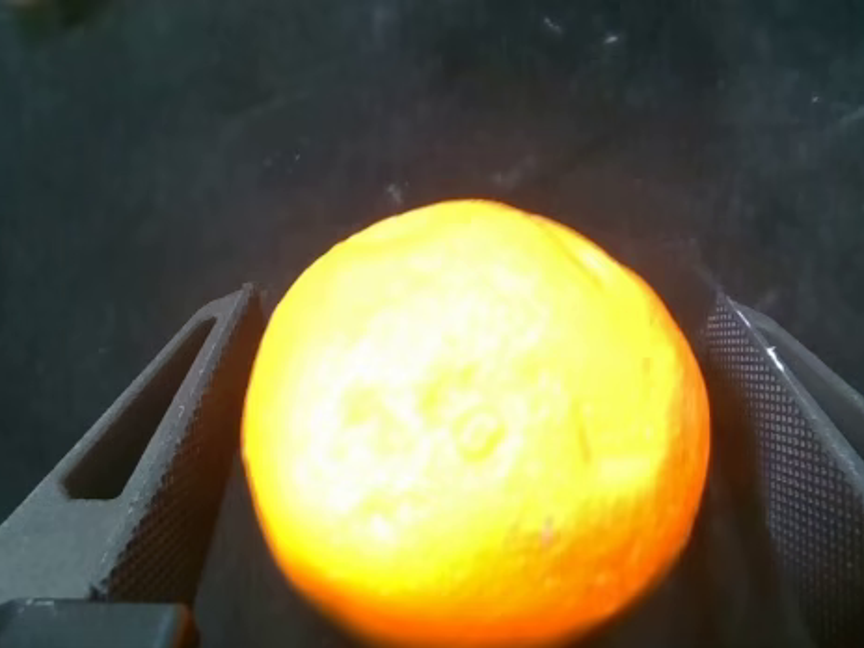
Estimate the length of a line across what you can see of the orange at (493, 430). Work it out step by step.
Physical span ≈ 6.4 cm
Opposite edges: (244, 430), (706, 430)
Apparent span = 706 - 244 = 462 px
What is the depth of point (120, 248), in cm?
15.6
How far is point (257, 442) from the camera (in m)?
0.083
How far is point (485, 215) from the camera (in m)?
0.086
